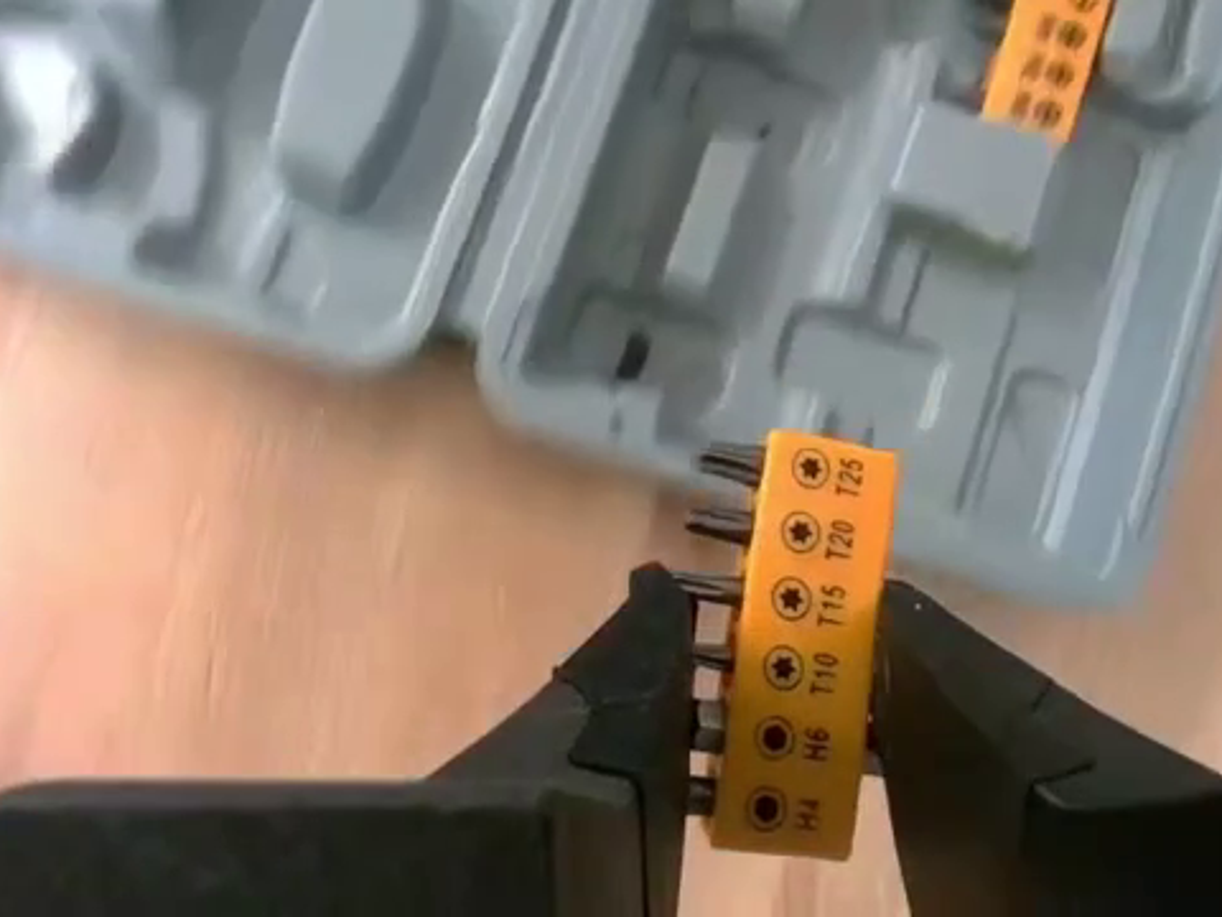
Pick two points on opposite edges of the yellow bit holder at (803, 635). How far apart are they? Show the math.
Actual size ≈ 4.7 cm
Edges: (778, 853), (828, 438)
Size in pixels = √((828 - 778)² + (853 - 438)²) = 418 px
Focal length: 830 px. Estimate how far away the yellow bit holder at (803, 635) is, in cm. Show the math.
Depth = focal length · actual size / size in pixels = 830 · 4.7 / 418 = 9.3 cm
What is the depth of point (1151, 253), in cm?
17.1
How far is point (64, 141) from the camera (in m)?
0.158
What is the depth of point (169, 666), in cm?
15.5
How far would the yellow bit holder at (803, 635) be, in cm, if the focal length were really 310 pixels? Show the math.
Depth = focal length · actual size / size in pixels = 310 · 4.7 / 418 = 3.5 cm
